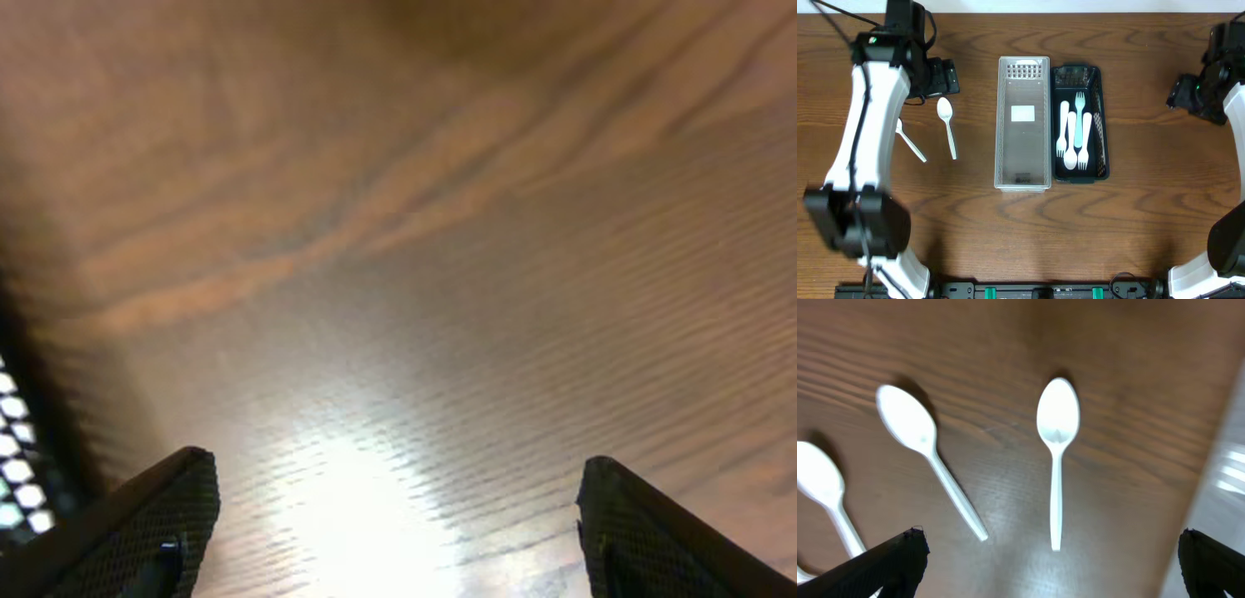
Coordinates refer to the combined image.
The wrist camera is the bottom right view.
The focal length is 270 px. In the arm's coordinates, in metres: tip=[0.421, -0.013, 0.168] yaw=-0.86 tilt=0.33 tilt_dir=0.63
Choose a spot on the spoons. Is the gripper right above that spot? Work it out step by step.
Spoons: at (1057, 441)
Spot straight below the gripper: (1044, 462)
Offset right in the picture ≈ 0.013 m
Offset up in the picture ≈ 0.021 m
Picture right, in the arm's axes = (cos(yaw), sin(yaw)) = (cos(-0.86), sin(-0.86)) = (0.652, -0.758)
Picture up, in the arm's axes = (-sin(yaw), cos(yaw)) = (0.758, 0.652)
Move = offset right · picture right + offset up · picture up = 0.013 · (0.652, -0.758) + 0.021 · (0.758, 0.652) = (0.024, 0.004) m
New position = tip + move = (0.421, -0.013) + (0.024, 0.004) = (0.445, -0.009) m
Length of the move = √(0.024² + 0.004²) = 0.024 m
Lined up (within 0.02 m)? 0.024 ≥ 0.02, so no
